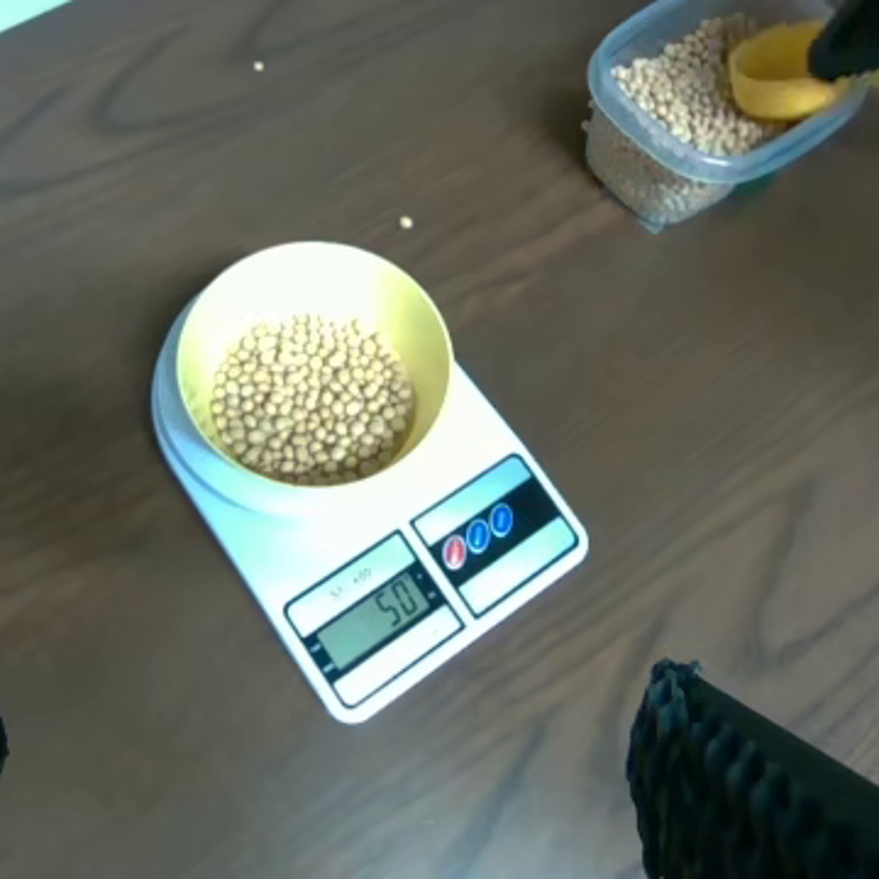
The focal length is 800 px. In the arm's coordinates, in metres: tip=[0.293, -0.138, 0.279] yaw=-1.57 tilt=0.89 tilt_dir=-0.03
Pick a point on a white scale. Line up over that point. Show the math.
White scale: at (391, 582)
Where the gripper would land: (292, 782)
Error right in the image ≈ 0.044 m
Error up in the image ≈ 0.087 m
Image right, in the arm's axes = (cos(yaw), sin(yaw)) = (cos(-1.57), sin(-1.57)) = (0.001, -1.000)
Image up, in the arm's axes = (-sin(yaw), cos(yaw)) = (1.000, 0.001)
Move = error right × image right + error up × image up = 0.044 × (0.001, -1.000) + 0.087 × (1.000, 0.001) = (0.087, -0.044) m
Goal = tip + move = (0.293, -0.138) + (0.087, -0.044) = (0.380, -0.182) m
Distance to move = √(0.087² + (-0.044)²) = 0.097 m
Lined up already (within 0.02 m)? 0.097 ≥ 0.02, so no
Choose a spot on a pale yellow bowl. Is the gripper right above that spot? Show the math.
Pale yellow bowl: at (335, 282)
Where the gripper would land: (292, 782)
Error right in the image ≈ 0.013 m
Error up in the image ≈ 0.219 m
Image right, in the arm's axes = (cos(yaw), sin(yaw)) = (cos(-1.57), sin(-1.57)) = (0.001, -1.000)
Image up, in the arm's axes = (-sin(yaw), cos(yaw)) = (1.000, 0.001)
Move = error right × image right + error up × image up = 0.013 × (0.001, -1.000) + 0.219 × (1.000, 0.001) = (0.219, -0.013) m
Goal = tip + move = (0.293, -0.138) + (0.219, -0.013) = (0.512, -0.151) m
Distance to move = √(0.219² + (-0.013)²) = 0.219 m
Lined up (within 0.02 m)? 0.219 ≥ 0.02, so no
